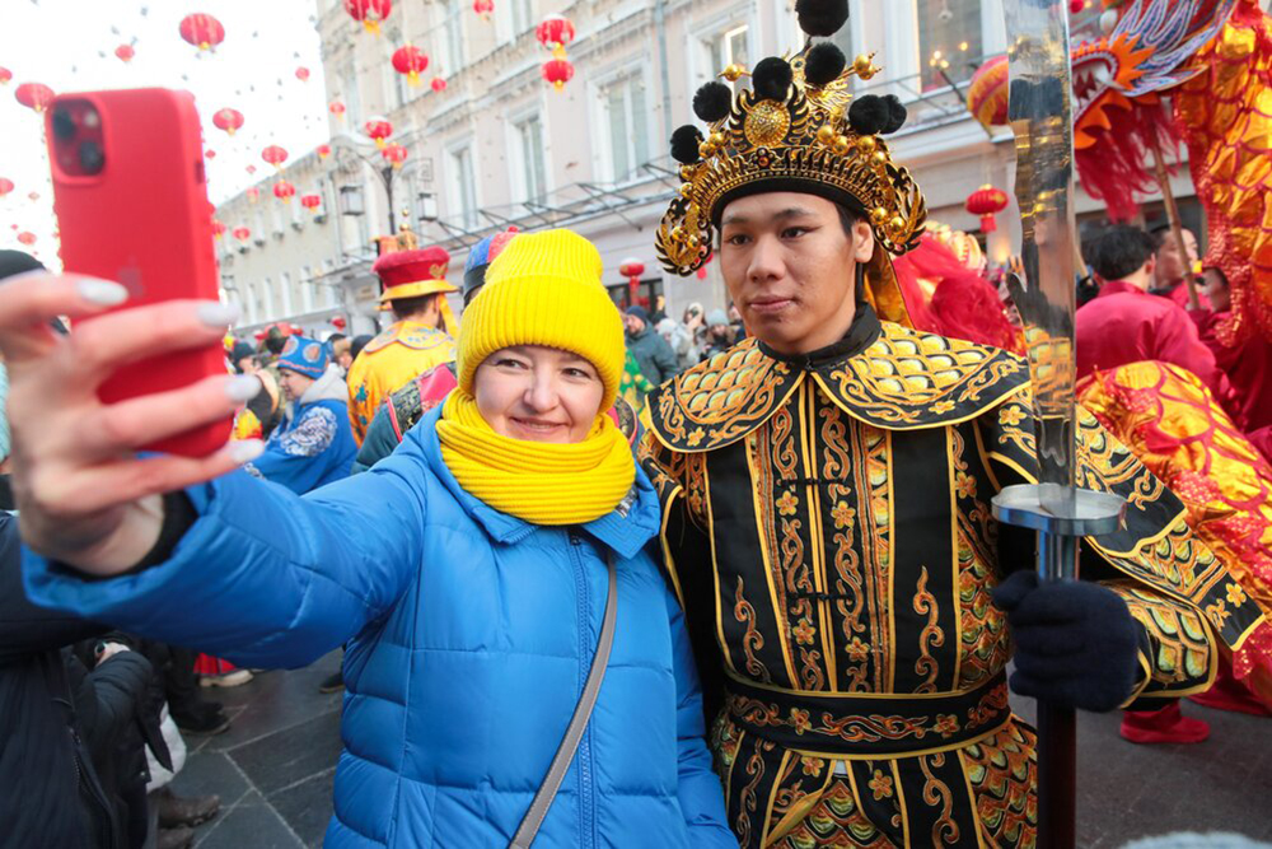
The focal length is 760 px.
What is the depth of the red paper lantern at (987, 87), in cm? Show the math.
Edge pixels: (991, 57), (991, 128)
Real size ≈ 33.6 cm
Apparent size = 128 - 57 = 71 px
Distance from the camera = focal length * real size / apparent size = 760 * 33.6 / 71 = 359.7 cm
